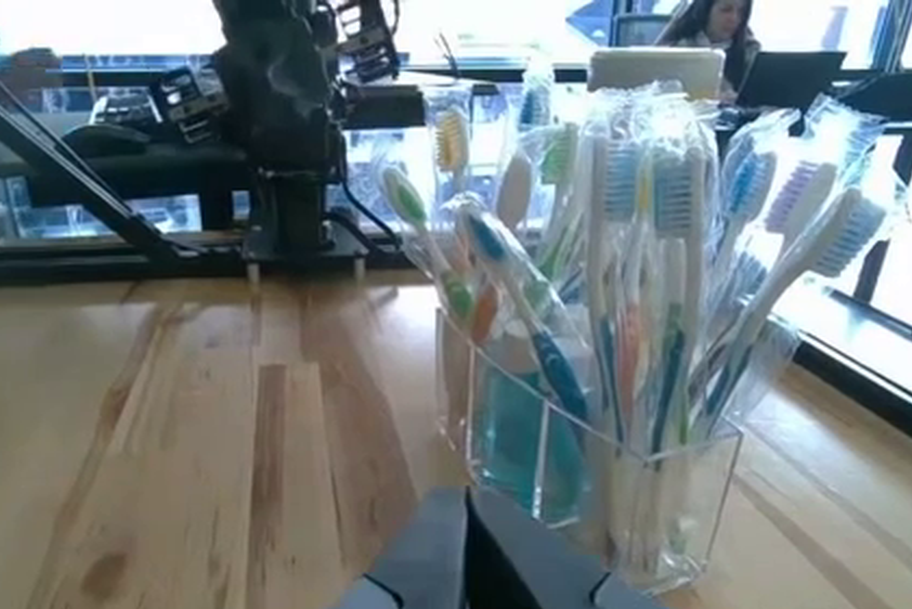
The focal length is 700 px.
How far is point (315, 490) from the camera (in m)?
0.375
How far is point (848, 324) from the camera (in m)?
0.566
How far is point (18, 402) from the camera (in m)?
0.446
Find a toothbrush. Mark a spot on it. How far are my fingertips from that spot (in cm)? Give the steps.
Where the fingertips would meet: pixel (473, 510), depth ≈ 10.9 cm
Toothbrush: pixel (494, 245), depth ≈ 29.0 cm
Ahead = object depth - fingertip depth = 29.0 - 10.9 = 18.1 cm
Right of the fingertips ≈ 2.7 cm
Down from the fingertips ≈ -7.8 cm
Distance = √(ahead² + right² + down²) = √(18.1² + 2.7² + (-7.8)²) = 19.9 cm
